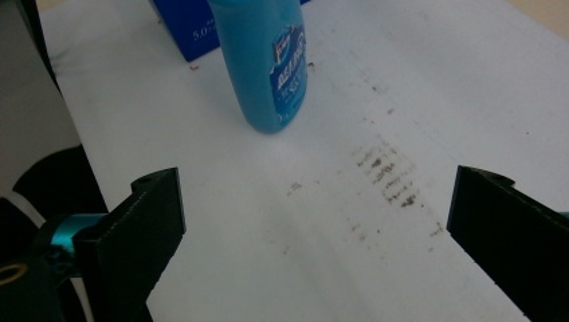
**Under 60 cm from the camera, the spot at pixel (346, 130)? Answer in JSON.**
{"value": true}

